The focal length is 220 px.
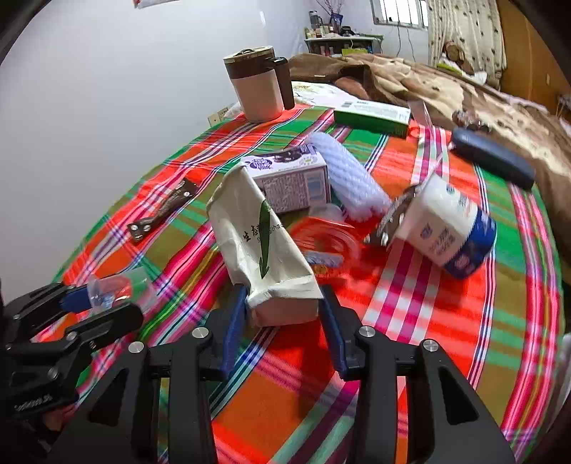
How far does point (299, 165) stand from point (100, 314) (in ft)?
0.54

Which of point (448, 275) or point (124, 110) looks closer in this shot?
point (448, 275)

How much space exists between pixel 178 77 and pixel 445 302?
4.610 feet

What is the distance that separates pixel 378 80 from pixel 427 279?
0.76 metres

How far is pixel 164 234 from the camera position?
202 mm

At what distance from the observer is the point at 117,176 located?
2.885ft

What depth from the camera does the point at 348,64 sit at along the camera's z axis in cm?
58.2

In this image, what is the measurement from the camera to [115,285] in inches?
4.11

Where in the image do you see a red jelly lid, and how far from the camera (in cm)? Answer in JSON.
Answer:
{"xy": [326, 239], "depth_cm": 12.1}

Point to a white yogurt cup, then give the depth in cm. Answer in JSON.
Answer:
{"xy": [449, 230], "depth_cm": 9.6}

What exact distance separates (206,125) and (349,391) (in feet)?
4.70

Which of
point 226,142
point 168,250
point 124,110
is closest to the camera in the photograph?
point 168,250

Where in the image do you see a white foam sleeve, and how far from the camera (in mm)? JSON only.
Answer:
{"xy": [348, 178], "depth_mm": 155}

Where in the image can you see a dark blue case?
(492,159)

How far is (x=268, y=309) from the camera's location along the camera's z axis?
0.337 ft

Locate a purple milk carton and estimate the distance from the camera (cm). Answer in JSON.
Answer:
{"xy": [291, 178], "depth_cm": 15.7}

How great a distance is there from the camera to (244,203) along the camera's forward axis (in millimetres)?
113

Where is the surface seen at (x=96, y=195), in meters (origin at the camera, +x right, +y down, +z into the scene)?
(-0.927, -0.212, 0.813)

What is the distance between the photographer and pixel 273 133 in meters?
0.30

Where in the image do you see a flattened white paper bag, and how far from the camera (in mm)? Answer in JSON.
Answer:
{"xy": [258, 243], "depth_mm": 112}

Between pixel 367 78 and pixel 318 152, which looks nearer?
pixel 318 152

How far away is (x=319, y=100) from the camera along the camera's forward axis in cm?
52.0

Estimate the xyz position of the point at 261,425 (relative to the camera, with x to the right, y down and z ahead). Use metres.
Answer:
(-0.010, 0.103, 0.087)
